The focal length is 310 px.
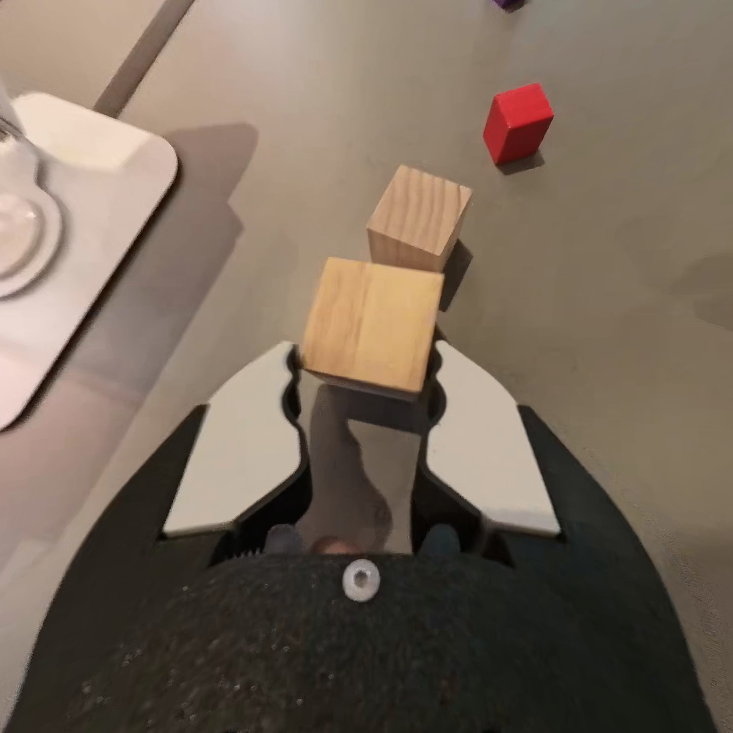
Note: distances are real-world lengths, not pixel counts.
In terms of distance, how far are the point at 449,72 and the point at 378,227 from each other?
0.154m

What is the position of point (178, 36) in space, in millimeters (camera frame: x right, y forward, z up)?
(-147, 241, 258)

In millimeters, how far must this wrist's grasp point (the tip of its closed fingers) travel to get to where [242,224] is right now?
130

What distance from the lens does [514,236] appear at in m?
0.181

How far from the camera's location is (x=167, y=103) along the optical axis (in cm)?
22.9

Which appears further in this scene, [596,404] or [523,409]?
[596,404]

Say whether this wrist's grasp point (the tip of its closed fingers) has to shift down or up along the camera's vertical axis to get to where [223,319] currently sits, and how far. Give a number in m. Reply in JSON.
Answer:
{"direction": "up", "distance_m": 0.019}

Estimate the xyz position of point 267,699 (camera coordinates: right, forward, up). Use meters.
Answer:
(-0.012, 0.038, -0.041)

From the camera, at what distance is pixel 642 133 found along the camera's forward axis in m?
0.186

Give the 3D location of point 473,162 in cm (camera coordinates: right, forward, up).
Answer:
(6.7, 19.4, 12.8)

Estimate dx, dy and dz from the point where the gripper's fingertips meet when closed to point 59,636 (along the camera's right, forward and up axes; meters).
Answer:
(-0.045, -0.097, -0.050)

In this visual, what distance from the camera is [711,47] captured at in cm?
19.2

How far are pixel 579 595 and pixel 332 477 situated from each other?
5.00 inches

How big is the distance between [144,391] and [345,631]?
0.193 metres

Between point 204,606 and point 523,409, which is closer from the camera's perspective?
point 204,606

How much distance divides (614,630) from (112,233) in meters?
0.291

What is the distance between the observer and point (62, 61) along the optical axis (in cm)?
24.9

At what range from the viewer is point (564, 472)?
71mm

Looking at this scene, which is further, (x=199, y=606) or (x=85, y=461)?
(x=85, y=461)

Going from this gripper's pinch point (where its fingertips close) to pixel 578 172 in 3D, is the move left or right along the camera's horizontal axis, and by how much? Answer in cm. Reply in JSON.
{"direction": "right", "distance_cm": 12.9}

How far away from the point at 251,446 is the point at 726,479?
0.212 meters

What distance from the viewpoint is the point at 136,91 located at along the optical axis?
23.5 centimetres

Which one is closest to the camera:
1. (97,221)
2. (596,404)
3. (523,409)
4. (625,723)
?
(625,723)

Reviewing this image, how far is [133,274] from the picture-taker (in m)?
0.202

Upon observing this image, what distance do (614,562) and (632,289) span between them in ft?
0.556

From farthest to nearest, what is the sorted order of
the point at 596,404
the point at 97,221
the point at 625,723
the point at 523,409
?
the point at 97,221, the point at 596,404, the point at 523,409, the point at 625,723

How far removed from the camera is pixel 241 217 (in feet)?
0.665
